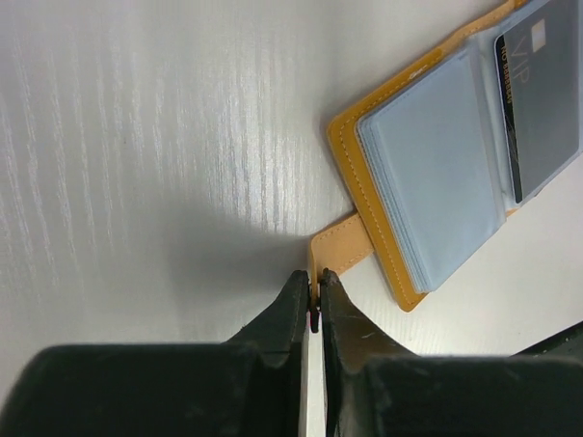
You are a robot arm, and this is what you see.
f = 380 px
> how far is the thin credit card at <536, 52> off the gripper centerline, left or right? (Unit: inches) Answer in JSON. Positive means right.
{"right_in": 3.8}
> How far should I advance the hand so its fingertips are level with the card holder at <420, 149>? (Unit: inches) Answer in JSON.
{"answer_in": 1.5}
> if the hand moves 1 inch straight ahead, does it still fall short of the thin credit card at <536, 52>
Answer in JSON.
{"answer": true}
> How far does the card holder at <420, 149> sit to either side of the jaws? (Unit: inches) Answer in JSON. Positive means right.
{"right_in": 1.6}
